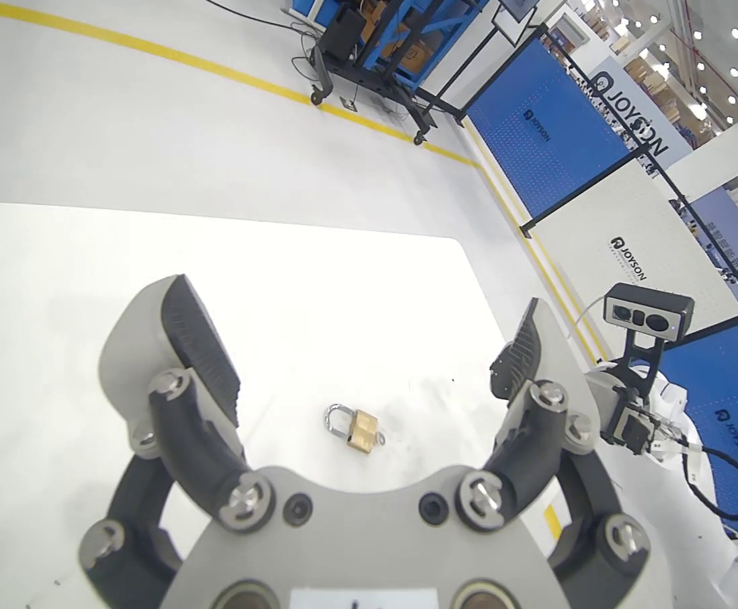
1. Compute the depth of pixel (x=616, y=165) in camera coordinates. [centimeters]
230.4
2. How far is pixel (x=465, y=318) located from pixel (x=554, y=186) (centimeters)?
265.8
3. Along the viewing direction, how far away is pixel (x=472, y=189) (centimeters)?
264.0
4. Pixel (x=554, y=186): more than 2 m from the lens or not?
Yes
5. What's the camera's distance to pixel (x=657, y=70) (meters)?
3.558
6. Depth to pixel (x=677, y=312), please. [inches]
10.1
